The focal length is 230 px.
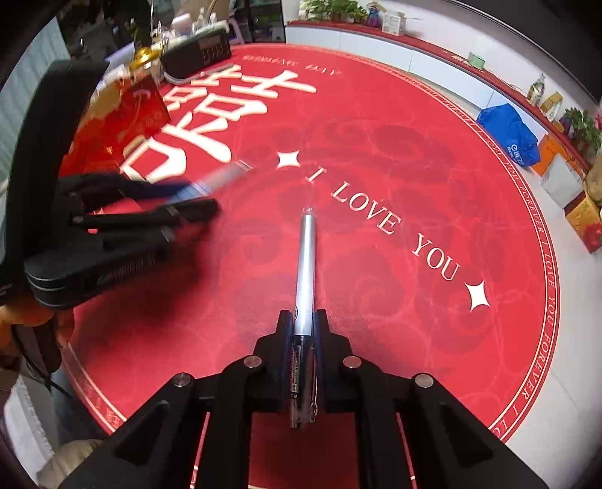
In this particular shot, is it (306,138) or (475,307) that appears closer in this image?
(475,307)

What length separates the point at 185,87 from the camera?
0.31 metres

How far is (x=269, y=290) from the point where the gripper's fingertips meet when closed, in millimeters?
34

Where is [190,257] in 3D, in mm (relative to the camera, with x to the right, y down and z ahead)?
(-86, 0, 162)

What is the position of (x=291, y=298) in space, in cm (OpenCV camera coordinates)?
(-0.8, 2.6, 14.6)

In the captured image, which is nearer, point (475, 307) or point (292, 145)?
point (475, 307)

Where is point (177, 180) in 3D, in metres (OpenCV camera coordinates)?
(-0.126, -0.077, 0.199)

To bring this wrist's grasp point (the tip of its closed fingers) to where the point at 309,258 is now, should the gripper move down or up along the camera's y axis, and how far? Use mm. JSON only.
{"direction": "up", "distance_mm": 36}

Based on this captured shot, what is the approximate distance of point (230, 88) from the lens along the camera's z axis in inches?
11.00

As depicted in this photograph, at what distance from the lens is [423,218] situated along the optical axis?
16.6 cm

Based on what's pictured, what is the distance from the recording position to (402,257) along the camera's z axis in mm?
154

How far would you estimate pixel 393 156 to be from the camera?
19.5cm

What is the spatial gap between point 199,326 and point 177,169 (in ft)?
0.55

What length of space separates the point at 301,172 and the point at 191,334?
154 mm

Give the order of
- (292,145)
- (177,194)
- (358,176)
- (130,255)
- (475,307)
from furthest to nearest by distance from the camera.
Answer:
(292,145), (358,176), (177,194), (475,307), (130,255)

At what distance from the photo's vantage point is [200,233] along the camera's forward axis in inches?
6.69

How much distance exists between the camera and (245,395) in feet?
0.20

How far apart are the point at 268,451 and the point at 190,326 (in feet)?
0.32

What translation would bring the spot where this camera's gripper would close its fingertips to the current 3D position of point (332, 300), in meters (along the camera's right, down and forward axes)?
(0.017, -0.009, 0.015)

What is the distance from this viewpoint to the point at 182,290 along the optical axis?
0.15 meters

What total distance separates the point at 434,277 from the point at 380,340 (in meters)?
0.06

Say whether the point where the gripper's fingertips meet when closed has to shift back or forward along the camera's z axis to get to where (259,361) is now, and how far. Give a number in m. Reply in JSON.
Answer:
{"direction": "back", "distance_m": 0.053}

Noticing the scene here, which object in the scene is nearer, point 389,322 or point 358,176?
point 389,322

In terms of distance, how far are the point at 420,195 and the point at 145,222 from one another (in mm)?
204

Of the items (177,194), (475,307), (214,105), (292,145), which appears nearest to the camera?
(475,307)

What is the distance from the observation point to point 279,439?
0.11 m

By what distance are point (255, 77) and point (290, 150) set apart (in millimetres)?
225
